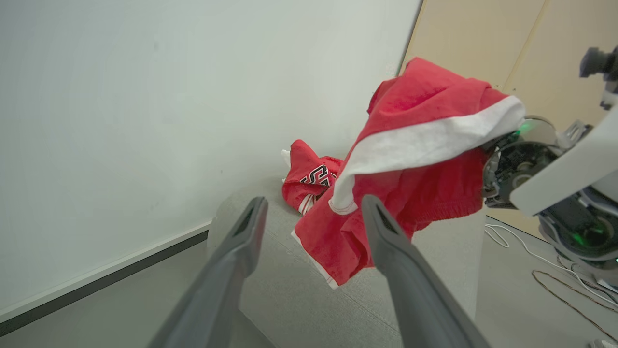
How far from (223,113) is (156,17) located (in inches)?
10.56

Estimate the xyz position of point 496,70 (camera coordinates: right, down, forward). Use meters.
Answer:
(0.877, -0.532, 1.062)

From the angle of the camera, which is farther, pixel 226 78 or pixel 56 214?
pixel 226 78

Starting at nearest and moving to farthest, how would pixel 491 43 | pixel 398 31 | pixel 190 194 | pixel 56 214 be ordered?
pixel 56 214
pixel 190 194
pixel 491 43
pixel 398 31

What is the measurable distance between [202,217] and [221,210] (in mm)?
304

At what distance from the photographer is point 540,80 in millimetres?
977

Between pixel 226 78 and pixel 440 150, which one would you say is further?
pixel 226 78

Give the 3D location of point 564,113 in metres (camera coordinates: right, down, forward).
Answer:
(1.099, -0.303, 0.950)

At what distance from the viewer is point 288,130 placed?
37.35 inches

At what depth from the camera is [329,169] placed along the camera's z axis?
1.475 ft

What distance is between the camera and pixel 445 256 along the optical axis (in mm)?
467

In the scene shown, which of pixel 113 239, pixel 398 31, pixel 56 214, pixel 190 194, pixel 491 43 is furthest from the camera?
pixel 398 31

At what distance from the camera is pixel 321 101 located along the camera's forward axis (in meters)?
1.035

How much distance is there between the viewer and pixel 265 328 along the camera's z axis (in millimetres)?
484

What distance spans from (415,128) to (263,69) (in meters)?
0.694

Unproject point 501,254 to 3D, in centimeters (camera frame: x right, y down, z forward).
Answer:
(93.0, 34.1, 110.1)

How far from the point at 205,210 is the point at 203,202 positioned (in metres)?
0.039

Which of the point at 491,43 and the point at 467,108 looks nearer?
the point at 467,108

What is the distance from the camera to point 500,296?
868 mm

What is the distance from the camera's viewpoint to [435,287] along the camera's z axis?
63 millimetres

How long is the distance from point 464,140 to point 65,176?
0.665m

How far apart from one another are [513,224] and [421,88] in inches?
61.08

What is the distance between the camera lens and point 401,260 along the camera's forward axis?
0.073 metres
